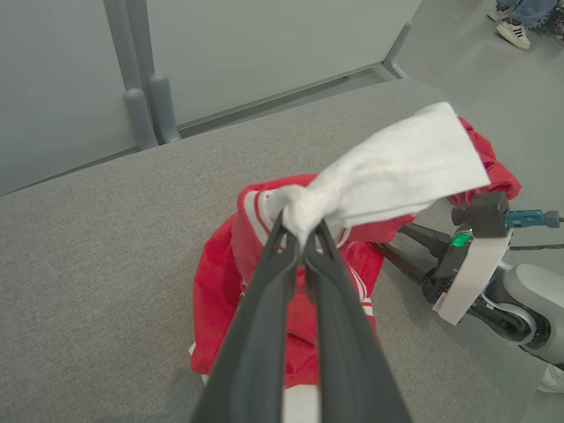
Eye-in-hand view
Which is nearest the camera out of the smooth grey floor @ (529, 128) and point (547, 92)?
The smooth grey floor @ (529, 128).

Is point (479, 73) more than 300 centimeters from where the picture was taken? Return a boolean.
False

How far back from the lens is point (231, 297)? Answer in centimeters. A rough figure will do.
25 centimeters.

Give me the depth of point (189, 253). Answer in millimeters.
282 millimeters.

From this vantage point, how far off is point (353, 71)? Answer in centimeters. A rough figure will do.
100 centimeters.

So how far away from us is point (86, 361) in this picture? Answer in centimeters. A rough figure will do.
22 centimeters.

